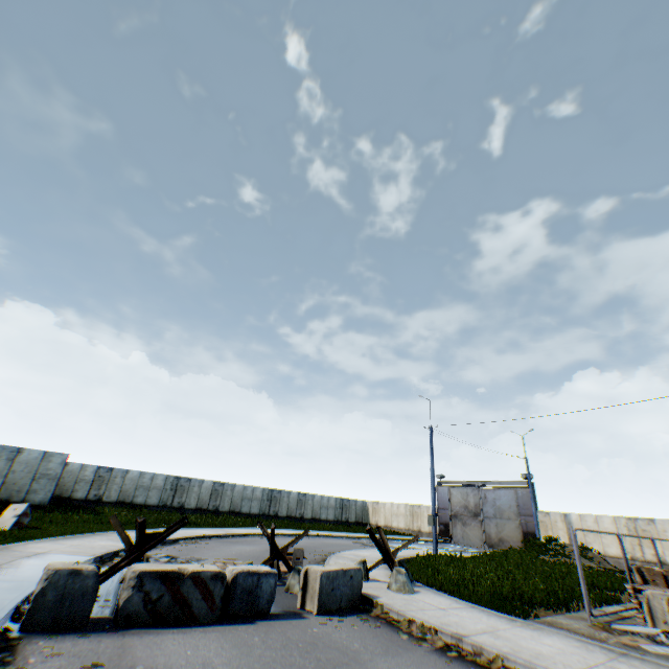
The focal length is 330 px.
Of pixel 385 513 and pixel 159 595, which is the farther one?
pixel 385 513

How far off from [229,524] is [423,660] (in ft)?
85.7

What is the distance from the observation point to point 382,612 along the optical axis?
328 inches

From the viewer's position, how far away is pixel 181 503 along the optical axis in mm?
34156

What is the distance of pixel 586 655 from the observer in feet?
20.7

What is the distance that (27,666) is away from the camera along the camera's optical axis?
4.40 meters

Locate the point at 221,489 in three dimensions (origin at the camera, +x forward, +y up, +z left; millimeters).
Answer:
(36812, -17083, 12482)

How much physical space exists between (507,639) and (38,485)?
2447 centimetres

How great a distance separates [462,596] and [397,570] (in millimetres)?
2375

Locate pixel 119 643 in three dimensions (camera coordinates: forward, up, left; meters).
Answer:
(5.31, -4.90, 3.41)

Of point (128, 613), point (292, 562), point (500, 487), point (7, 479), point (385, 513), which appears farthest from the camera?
point (385, 513)

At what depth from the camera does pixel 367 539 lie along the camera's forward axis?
97.0ft

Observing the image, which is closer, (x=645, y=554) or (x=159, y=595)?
(x=159, y=595)

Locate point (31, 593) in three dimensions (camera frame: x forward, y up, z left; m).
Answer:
(6.62, -5.12, 5.99)

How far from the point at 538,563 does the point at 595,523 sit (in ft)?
51.7

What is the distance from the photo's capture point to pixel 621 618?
960 cm

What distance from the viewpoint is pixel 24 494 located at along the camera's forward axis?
1902cm

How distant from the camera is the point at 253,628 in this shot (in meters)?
6.50

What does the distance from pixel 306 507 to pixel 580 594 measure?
34.6 metres

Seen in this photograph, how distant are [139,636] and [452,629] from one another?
601cm

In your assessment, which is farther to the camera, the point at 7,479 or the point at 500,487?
the point at 500,487

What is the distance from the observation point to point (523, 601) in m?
10.8

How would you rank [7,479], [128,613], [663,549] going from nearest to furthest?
[128,613], [7,479], [663,549]
